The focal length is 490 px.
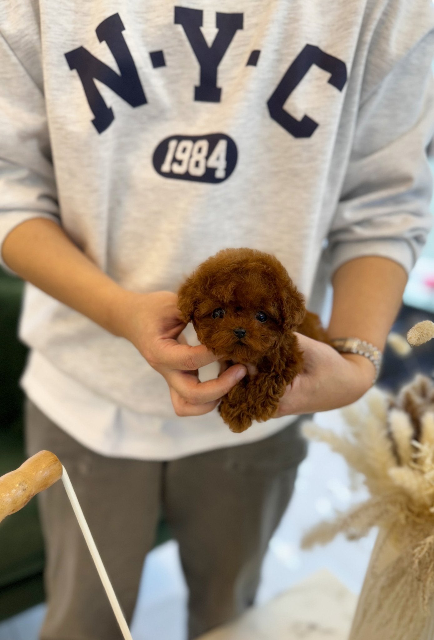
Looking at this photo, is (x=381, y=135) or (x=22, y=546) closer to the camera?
(x=381, y=135)

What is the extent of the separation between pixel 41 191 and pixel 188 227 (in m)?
0.22

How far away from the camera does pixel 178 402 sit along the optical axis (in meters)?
0.52

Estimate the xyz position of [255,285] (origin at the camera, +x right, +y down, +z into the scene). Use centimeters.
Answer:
(3, -3, 41)

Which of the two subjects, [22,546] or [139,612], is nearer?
[22,546]

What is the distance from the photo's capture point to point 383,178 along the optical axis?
0.68 meters

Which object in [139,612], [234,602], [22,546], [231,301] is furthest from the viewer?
[139,612]

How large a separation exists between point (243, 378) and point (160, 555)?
1420 mm

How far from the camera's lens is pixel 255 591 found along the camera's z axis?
1.06 metres

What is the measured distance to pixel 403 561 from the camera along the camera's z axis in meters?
0.53

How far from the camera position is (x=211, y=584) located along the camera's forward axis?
97cm

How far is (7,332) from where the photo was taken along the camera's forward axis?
1.44m

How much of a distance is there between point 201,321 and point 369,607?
42 cm

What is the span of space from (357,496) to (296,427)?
0.63 m

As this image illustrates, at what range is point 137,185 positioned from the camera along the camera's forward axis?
67 centimetres

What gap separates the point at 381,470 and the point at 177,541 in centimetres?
54

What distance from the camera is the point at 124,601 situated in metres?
0.94

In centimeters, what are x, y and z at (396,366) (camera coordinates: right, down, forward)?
(60, 15, 164)

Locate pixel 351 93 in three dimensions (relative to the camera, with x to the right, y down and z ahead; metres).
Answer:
(0.17, -0.29, 0.63)

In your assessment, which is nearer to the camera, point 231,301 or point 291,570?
point 231,301

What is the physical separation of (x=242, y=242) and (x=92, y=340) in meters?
0.28

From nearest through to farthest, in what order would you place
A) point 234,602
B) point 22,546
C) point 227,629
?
1. point 227,629
2. point 234,602
3. point 22,546

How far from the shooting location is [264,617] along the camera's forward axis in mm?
831
